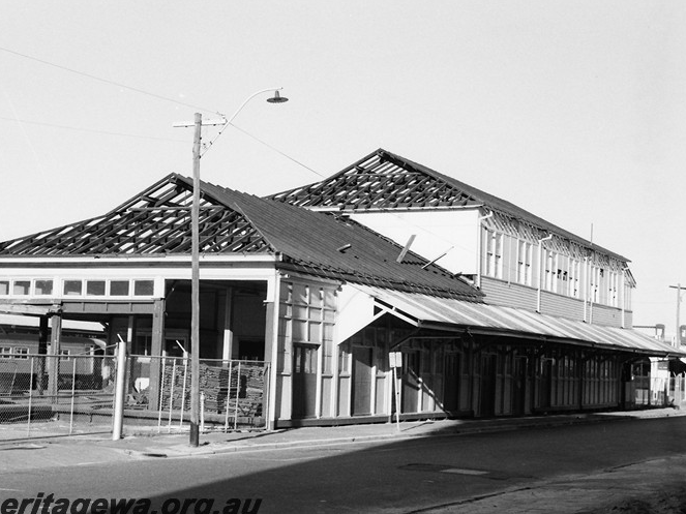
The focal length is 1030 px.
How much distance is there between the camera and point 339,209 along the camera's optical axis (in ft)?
154

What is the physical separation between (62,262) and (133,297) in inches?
113

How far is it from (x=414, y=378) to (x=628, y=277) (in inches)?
1320

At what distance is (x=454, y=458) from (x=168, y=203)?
15.2 m

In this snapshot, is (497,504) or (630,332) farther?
(630,332)

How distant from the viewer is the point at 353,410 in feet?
108

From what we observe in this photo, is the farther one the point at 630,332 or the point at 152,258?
the point at 630,332

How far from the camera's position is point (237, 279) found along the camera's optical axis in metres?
29.7

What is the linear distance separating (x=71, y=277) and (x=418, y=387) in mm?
12803

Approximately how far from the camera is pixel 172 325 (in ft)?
127

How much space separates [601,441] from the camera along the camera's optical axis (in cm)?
3022

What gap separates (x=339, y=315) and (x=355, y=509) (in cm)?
1802

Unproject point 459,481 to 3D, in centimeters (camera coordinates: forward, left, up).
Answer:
(1818, -205, -394)

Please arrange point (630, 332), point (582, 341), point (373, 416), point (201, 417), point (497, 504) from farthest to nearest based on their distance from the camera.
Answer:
point (630, 332) → point (582, 341) → point (373, 416) → point (201, 417) → point (497, 504)

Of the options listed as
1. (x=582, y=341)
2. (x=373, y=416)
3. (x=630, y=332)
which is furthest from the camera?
(x=630, y=332)

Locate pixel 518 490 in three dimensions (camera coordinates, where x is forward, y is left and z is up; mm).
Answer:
(16675, -2832, -3765)

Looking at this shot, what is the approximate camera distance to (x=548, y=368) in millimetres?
48706

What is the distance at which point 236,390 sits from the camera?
28.5 m

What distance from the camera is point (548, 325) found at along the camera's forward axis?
44798 mm

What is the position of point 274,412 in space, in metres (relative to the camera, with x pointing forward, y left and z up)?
(28.61, 1.89, -4.30)

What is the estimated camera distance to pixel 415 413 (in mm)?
36575

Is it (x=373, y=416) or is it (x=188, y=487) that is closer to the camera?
(x=188, y=487)

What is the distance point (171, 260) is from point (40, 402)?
645 centimetres
